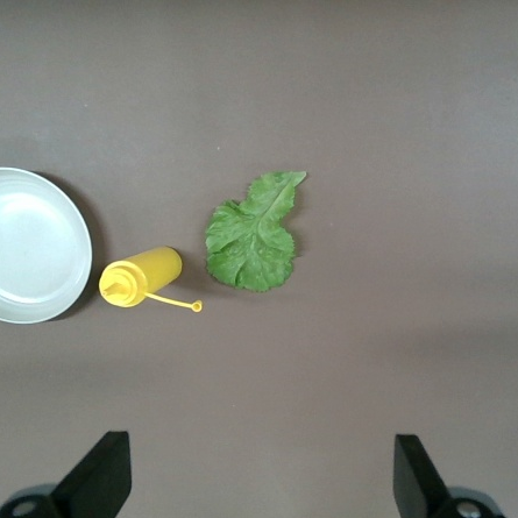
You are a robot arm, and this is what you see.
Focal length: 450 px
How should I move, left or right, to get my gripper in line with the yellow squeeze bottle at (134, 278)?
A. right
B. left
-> B
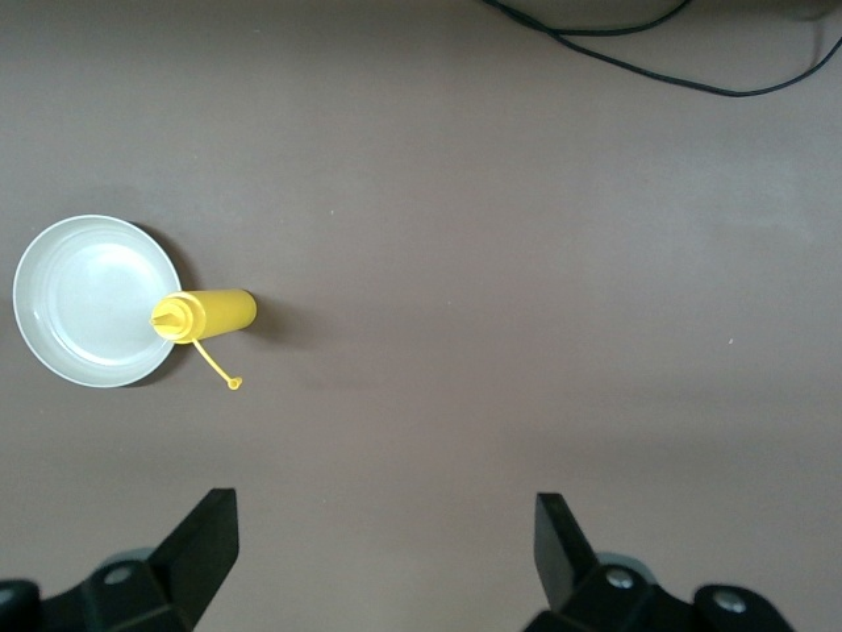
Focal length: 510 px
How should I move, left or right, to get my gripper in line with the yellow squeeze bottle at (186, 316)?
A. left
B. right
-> A
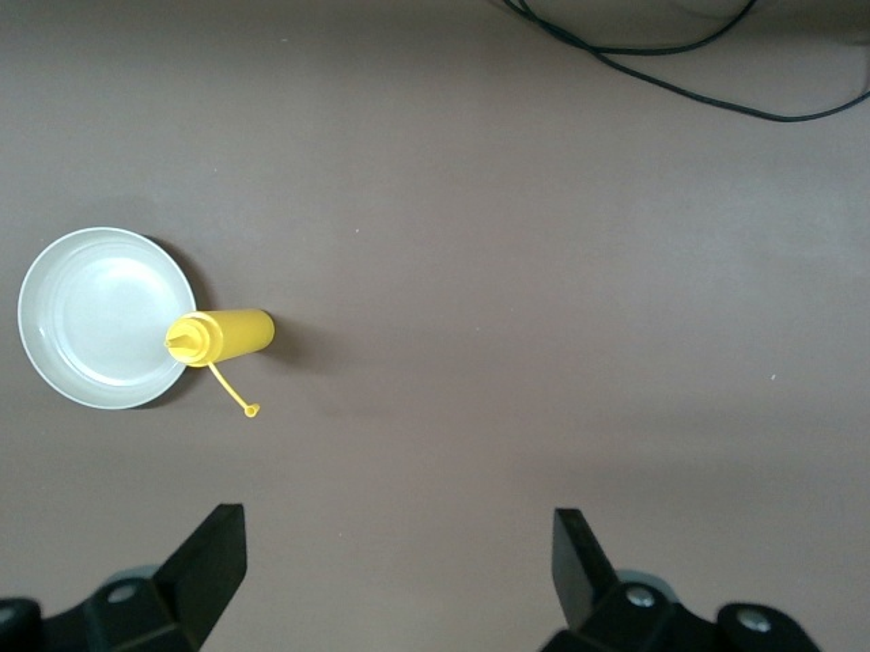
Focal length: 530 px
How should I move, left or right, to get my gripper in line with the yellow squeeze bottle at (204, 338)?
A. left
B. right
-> A
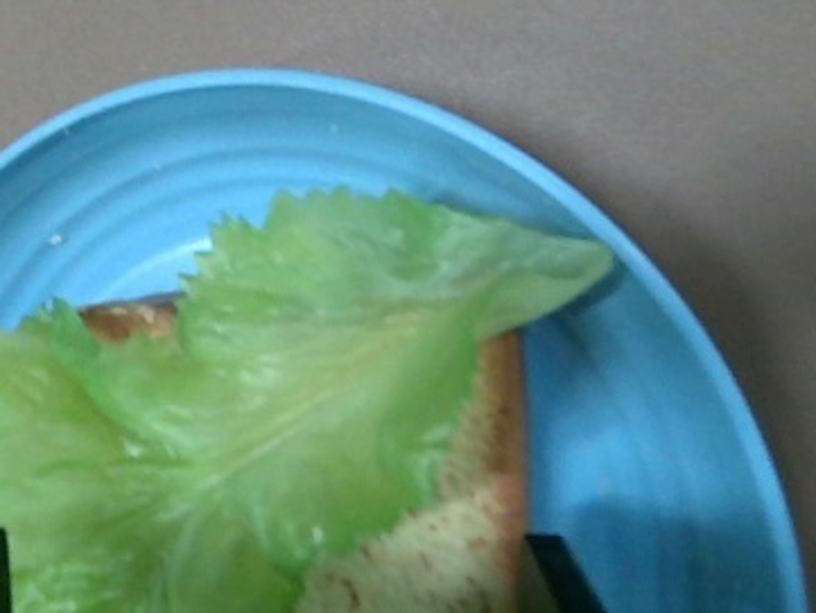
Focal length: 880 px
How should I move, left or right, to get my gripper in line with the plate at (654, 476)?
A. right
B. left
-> A
